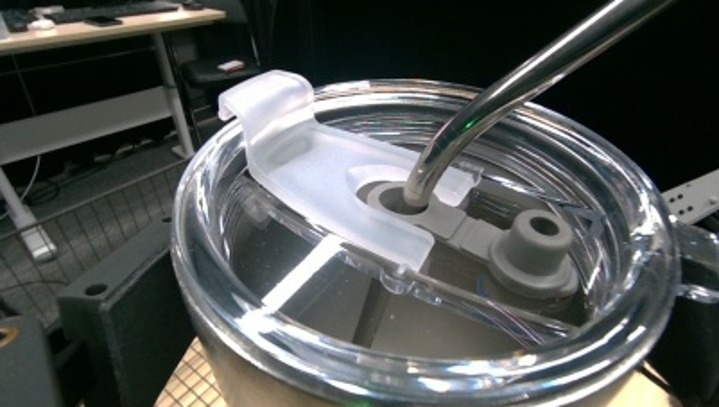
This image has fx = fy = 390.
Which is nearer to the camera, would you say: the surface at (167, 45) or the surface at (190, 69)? surface at (167, 45)
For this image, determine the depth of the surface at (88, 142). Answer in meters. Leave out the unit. 2.0
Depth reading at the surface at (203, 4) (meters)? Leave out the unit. 1.8
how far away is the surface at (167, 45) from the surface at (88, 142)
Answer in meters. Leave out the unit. 0.7
